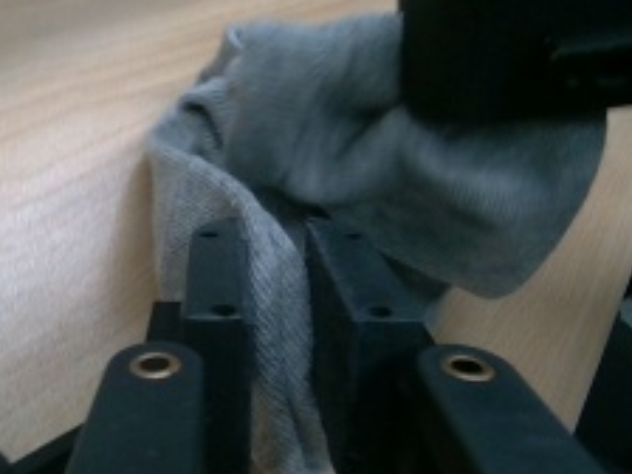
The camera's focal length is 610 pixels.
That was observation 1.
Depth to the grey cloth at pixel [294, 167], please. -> ~100 millimetres
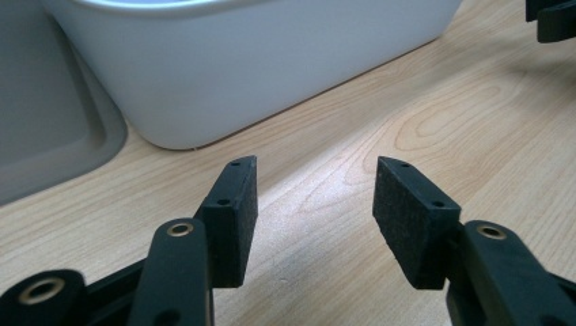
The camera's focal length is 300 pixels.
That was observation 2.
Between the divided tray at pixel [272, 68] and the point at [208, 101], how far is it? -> ~37 millimetres
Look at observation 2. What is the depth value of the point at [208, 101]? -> ~133 millimetres
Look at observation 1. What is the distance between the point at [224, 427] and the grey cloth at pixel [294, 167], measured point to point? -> ~45 millimetres
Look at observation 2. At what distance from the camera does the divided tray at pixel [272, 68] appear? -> ~147 millimetres
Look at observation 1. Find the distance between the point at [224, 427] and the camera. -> ~72 millimetres
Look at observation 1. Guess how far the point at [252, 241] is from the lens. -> ~93 millimetres
